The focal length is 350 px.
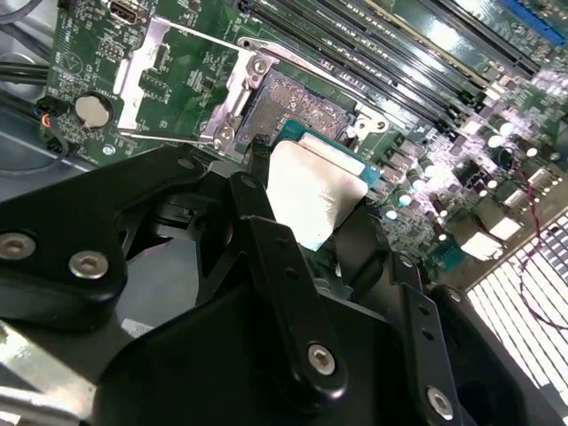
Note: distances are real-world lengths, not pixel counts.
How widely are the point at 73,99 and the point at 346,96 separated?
0.167 metres

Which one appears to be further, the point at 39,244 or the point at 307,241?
the point at 307,241

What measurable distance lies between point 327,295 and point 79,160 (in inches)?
8.58

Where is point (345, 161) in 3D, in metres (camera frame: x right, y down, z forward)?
(0.025, -0.020, 0.141)

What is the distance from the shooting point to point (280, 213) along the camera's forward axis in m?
0.154

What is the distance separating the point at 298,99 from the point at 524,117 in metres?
0.140

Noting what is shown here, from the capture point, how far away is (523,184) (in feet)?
0.759

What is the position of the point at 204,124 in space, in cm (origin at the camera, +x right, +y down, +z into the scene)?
(-4.9, -5.5, 22.2)

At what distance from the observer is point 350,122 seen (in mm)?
216

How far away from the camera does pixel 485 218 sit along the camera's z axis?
0.783 ft

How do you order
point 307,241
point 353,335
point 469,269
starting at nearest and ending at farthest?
1. point 353,335
2. point 307,241
3. point 469,269

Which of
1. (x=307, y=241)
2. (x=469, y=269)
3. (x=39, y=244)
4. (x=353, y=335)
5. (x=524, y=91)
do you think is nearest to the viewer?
(x=39, y=244)

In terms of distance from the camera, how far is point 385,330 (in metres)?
0.087

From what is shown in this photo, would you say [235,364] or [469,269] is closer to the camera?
[235,364]

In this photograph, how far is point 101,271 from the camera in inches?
2.42

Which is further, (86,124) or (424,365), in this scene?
(86,124)

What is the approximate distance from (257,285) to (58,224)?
0.133ft

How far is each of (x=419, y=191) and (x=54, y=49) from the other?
244mm

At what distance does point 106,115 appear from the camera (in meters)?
0.214

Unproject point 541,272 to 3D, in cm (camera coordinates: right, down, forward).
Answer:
(15.5, 3.7, 20.9)

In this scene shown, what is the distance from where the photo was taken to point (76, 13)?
18.9 cm

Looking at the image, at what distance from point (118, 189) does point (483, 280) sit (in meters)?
0.246

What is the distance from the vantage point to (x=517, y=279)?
0.221m
